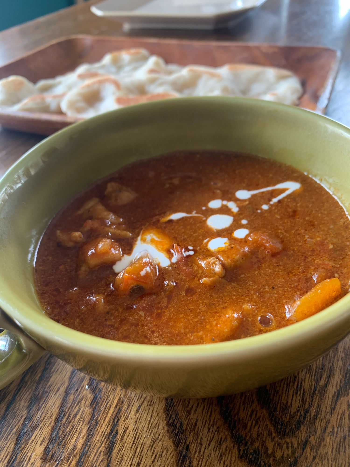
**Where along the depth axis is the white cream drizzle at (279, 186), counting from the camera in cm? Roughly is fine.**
22 cm

